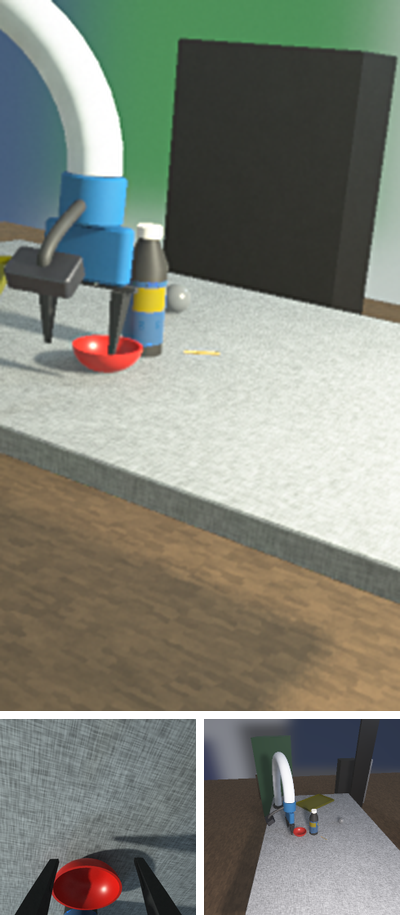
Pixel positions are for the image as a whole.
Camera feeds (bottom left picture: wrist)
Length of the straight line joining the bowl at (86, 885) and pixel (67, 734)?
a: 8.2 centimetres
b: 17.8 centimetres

b

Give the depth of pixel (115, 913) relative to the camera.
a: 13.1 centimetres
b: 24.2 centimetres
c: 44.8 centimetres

b

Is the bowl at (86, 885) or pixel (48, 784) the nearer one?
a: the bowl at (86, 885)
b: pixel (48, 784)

b

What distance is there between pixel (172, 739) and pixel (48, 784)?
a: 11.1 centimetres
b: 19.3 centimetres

a

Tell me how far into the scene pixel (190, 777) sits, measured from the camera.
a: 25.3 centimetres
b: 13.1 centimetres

b

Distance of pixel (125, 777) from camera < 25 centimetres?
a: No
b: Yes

b

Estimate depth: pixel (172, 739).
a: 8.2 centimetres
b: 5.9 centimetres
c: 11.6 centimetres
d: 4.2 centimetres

c

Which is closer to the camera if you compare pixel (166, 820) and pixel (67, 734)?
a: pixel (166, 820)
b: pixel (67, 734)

b

